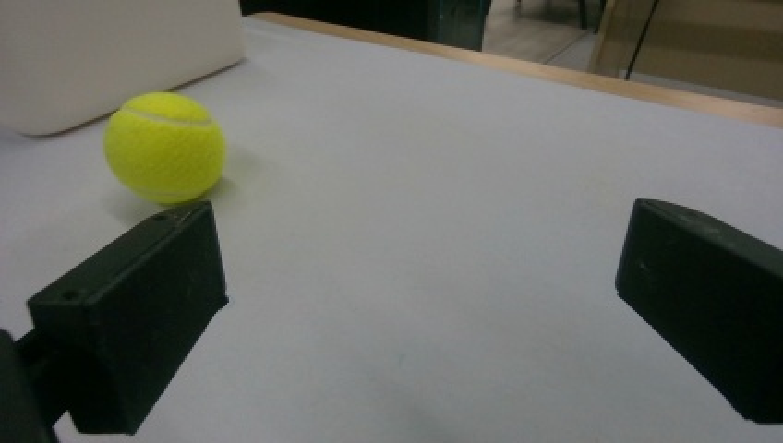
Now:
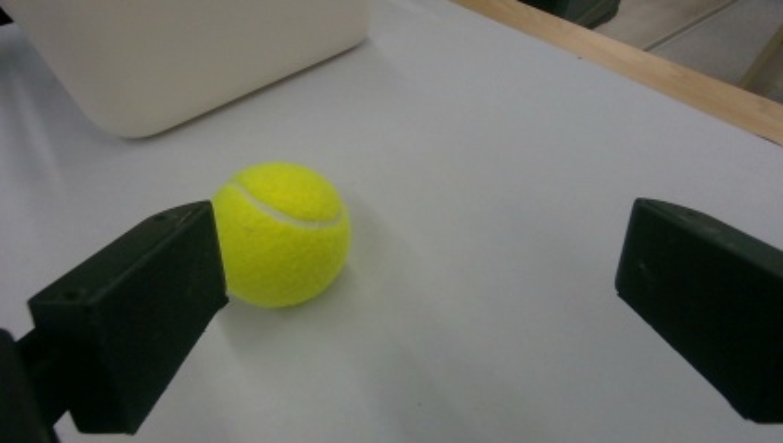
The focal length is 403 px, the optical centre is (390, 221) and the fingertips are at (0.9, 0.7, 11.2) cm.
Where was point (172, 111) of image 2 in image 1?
[75, 109]
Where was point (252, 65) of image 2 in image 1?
[145, 72]
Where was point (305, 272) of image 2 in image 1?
[187, 158]
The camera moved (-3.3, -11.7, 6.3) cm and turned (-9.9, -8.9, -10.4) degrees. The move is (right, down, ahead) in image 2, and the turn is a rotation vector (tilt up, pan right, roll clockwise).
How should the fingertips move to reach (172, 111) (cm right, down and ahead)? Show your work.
In image 1: (75, 109)
Lens distortion: small
Without the rotation = (75, 109) rotated by (9.9, 8.9, 10.4) degrees = (177, -4)
Parallax in y = -4 - 111 = -115 px
Pixels from centre = -4 - 221 = -225 px
Depth = (focal length * move down - pixels from centre * move ahead) / parallax = (403 * (-11.7) - (-225) * 6.3) / (-115) = (-4715.1 - (-1417.5)) / (-115) = -3297.6 / (-115) = 28.7 cm
Right of the camera: about -15.7 cm
Down from the camera: about -7.9 cm
Offset = (right, down, depth) - fingertips = (-15.7, -7.9, 28.7) - (0.9, 0.7, 11.2) = (-16.6, -8.6, 17.5) cm
If I closed now, would that point be between the fingertips? no
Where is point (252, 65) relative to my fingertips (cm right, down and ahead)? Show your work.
In image 1: (145, 72)
Lens distortion: small
Without the rotation = (145, 72) rotated by (9.9, 8.9, 10.4) degrees = (243, -36)
Parallax in y = -36 - 65 = -101 px
Pixels from centre = -36 - 221 = -257 px
Depth = (focal length * move down - pixels from centre * move ahead) / parallax = (403 * (-11.7) - (-257) * 6.3) / (-101) = (-4715.1 - (-1619.1)) / (-101) = -3096 / (-101) = 30.7 cm
Right of the camera = (x - centre x) * depth / focal length = (252 - 390) * 30.7 / 403 = -10.5 cm
Down from the camera = (y - centre y) * depth / focal length = (65 - 221) * 30.7 / 403 = -11.9 cm
Offset = (right, down, depth) - fingertips = (-10.5, -11.9, 30.7) - (0.9, 0.7, 11.2) = (-11.4, -12.6, 19.5) cm
If I closed now, would that point be between the fingertips? no
